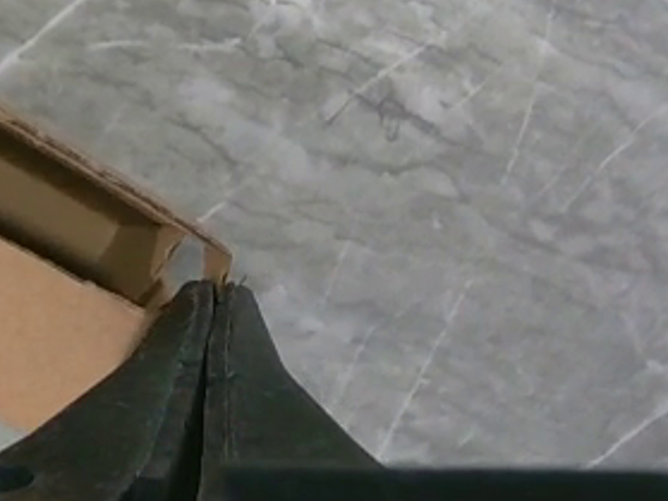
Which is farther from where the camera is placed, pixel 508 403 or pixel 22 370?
pixel 508 403

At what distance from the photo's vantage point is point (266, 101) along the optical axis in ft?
0.957

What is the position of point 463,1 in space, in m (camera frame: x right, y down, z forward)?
(0.041, -0.079, 0.299)

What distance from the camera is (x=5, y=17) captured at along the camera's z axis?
0.886ft

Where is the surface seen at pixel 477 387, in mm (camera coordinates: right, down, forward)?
(48, 45, 326)

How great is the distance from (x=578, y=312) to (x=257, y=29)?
0.144m

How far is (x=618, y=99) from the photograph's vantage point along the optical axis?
31.6 centimetres

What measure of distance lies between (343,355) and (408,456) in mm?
43

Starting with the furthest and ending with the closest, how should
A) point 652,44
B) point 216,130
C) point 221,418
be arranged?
point 652,44
point 216,130
point 221,418

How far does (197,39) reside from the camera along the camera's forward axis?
0.930 ft

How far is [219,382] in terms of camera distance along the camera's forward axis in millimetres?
101

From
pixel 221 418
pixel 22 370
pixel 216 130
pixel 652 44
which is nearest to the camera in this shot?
pixel 221 418

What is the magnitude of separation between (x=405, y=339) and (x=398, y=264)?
0.025 metres

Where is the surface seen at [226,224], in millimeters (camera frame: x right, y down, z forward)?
(-34, -8, 297)

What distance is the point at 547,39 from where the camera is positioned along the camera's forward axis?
0.307 m

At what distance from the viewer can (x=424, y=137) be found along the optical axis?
0.305m

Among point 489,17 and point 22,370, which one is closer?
point 22,370

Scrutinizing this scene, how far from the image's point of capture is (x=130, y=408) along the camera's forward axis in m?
0.093

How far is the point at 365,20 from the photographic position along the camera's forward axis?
0.293 metres

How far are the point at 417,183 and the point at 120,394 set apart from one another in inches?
8.62

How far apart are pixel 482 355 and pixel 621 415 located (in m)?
0.056

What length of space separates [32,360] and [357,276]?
0.533 feet

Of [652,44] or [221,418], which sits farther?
[652,44]
